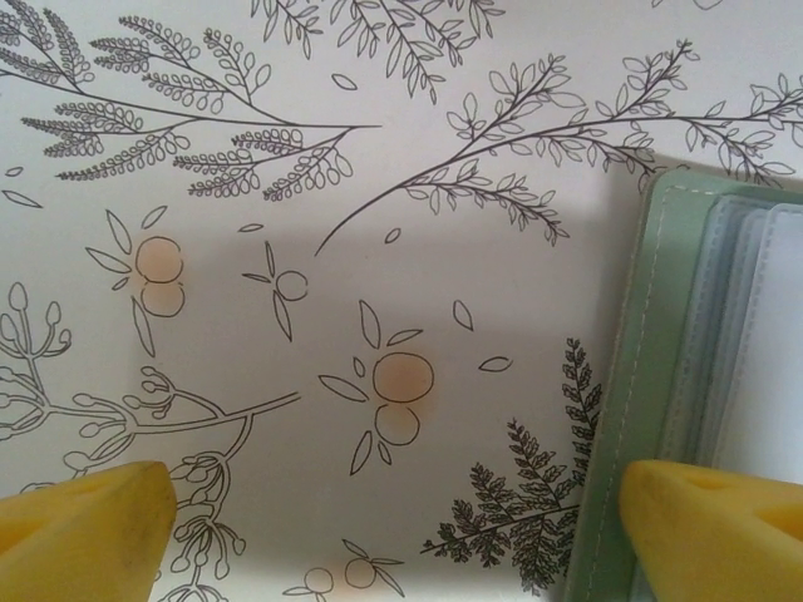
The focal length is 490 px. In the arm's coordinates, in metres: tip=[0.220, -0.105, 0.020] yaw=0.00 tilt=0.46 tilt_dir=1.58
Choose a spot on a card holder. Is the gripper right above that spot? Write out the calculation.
Card holder: pixel (646, 378)
Spot straight below the gripper: (415, 464)
Gap right in the picture ≈ 0.049 m
Gap up in the picture ≈ 0.018 m
Picture right, in the arm's axes = (cos(yaw), sin(yaw)) = (cos(0.00), sin(0.00)) = (1.000, 0.000)
Picture up, in the arm's axes = (-sin(yaw), cos(yaw)) = (0.000, 1.000)
Move = gap right × picture right + gap up × picture up = 0.049 × (1.000, 0.000) + 0.018 × (0.000, 1.000) = (0.049, 0.018) m
New position = tip + move = (0.220, -0.105) + (0.049, 0.018) = (0.269, -0.087) m
Length of the move = √(0.049² + 0.018²) = 0.052 m
Lined up (within 0.02 m)? 0.052 ≥ 0.02, so no
